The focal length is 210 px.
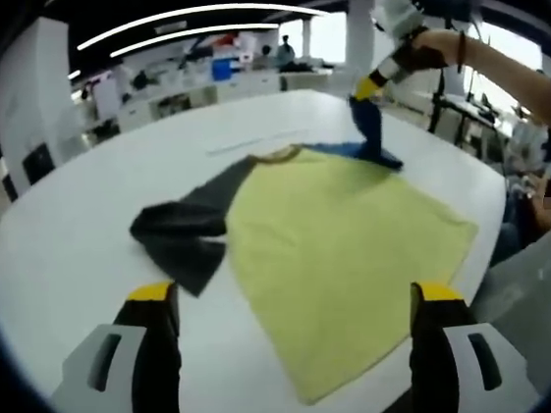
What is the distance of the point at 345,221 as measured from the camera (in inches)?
11.34

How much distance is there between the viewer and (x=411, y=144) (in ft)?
1.629

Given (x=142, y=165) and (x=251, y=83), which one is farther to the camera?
(x=251, y=83)

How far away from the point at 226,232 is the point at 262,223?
5.3 centimetres

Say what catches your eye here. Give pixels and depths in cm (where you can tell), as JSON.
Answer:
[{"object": "black sleeve", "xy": [180, 237], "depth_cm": 26.8}, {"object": "white table", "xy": [59, 232]}]

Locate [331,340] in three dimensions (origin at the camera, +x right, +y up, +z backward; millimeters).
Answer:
(51, -131, -166)

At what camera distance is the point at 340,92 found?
2.309 m

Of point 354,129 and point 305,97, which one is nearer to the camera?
point 354,129

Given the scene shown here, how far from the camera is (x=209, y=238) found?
277 mm

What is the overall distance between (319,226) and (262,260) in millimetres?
93

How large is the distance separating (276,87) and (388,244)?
2.529 meters

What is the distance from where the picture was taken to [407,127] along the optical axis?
2.040 feet

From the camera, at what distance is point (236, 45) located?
4.779 metres

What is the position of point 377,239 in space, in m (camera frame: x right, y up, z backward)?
(0.137, -0.046, -0.256)

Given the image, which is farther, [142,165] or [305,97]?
[305,97]

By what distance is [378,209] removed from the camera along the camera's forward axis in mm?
301

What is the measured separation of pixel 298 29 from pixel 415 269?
22.465ft

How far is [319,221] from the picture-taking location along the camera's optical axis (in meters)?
0.291
